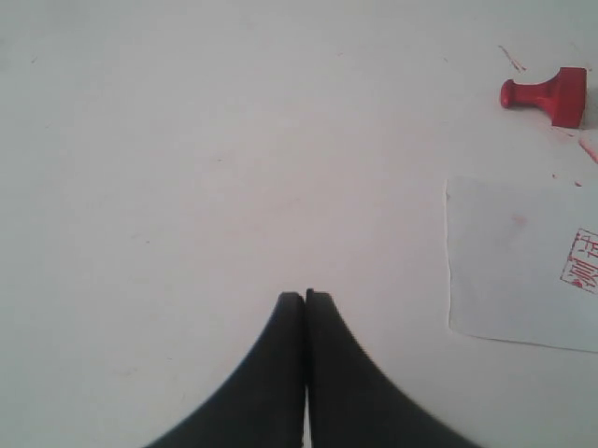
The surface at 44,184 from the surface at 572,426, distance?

32.3 cm

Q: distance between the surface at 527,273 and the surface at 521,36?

24.7 cm

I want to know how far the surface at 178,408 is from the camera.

20.6 cm

